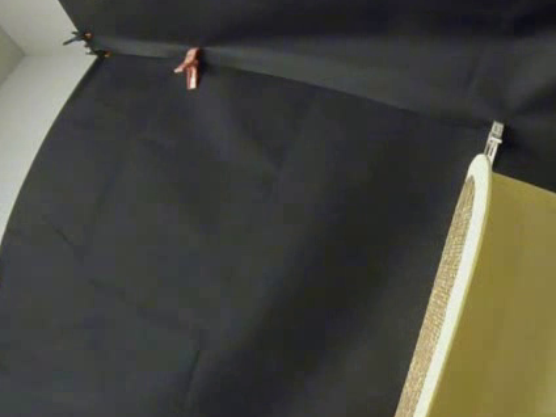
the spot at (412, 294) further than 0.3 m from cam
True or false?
True.
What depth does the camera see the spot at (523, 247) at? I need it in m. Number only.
0.138
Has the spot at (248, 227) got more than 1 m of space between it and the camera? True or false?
False.
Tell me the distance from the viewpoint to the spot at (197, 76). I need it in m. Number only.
1.082
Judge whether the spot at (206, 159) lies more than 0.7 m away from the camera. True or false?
True.
